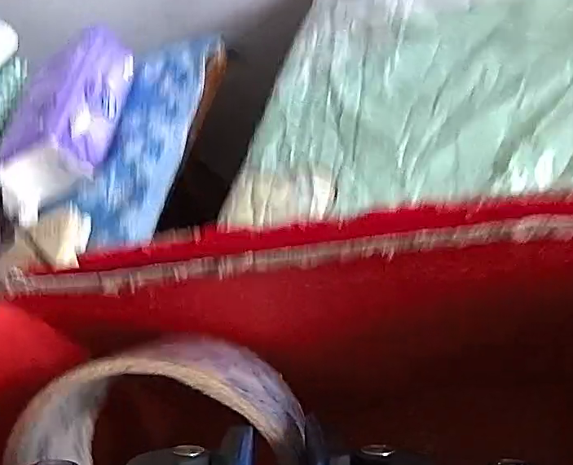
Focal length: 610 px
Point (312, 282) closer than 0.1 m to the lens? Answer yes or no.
no
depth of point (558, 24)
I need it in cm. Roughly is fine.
34 cm
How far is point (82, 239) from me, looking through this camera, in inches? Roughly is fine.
18 in
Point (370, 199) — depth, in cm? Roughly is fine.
33 cm
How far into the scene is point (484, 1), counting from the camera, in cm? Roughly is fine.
38 cm
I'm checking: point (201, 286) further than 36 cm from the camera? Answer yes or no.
no
